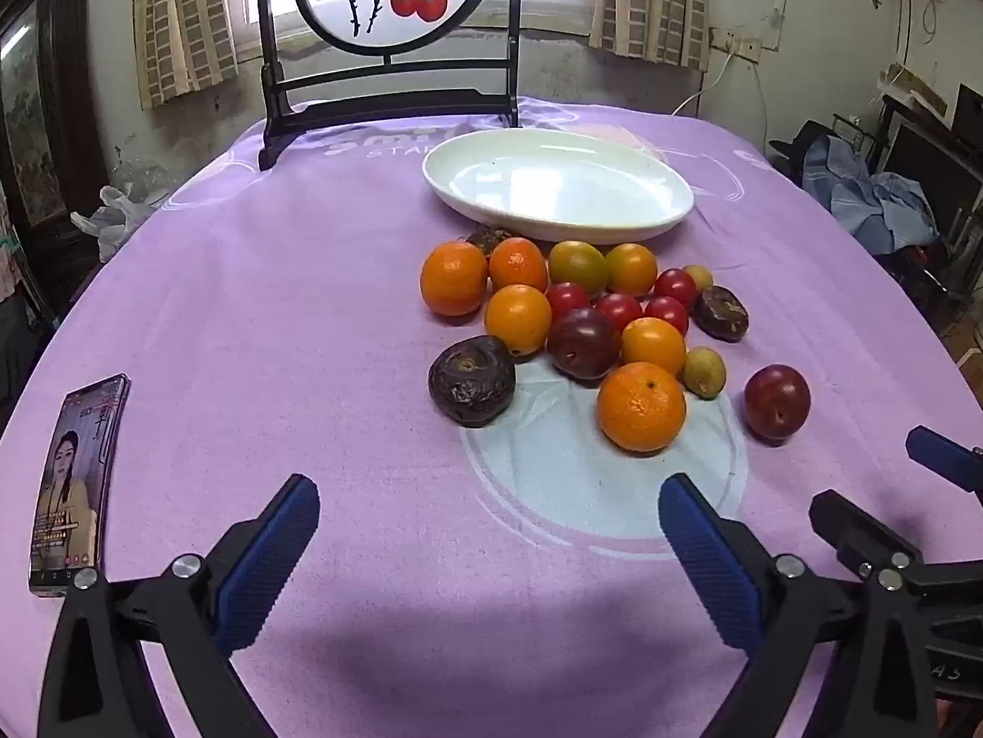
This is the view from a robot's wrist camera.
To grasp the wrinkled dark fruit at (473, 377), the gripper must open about 44 mm.
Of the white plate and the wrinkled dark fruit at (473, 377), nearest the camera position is the wrinkled dark fruit.
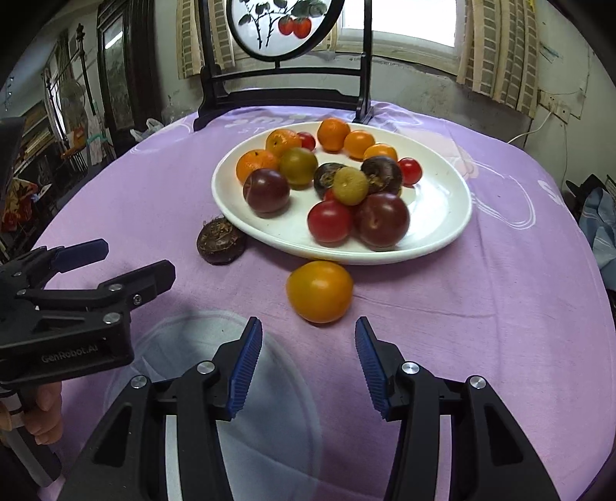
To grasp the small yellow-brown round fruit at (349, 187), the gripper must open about 24 mm.
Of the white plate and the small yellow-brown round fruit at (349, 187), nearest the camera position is the small yellow-brown round fruit.
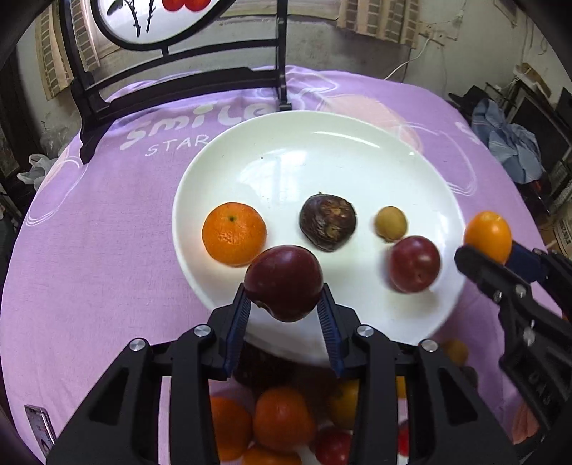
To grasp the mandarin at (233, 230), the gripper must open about 42 mm.
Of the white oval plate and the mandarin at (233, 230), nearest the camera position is the mandarin.
